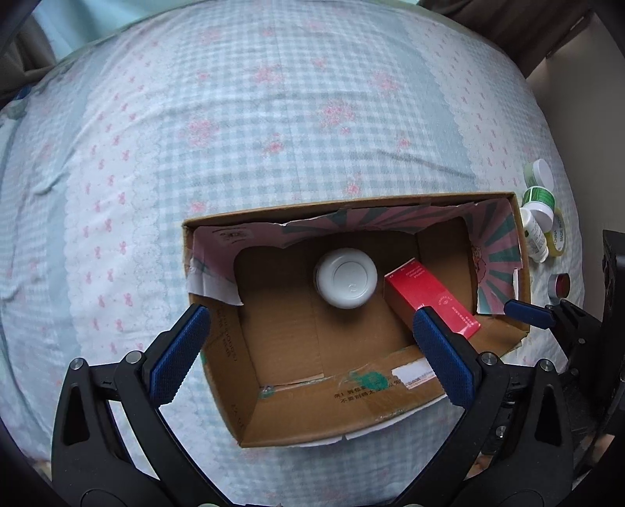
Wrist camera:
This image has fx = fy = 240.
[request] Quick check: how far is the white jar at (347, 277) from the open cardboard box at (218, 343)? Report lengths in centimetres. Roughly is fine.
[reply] 12 cm
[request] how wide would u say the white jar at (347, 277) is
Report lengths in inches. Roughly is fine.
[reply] 2 in
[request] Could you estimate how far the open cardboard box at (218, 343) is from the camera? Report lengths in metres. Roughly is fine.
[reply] 0.15 m
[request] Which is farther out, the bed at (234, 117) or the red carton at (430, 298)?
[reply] the bed
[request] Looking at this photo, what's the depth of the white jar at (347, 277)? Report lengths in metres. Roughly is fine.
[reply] 0.20 m
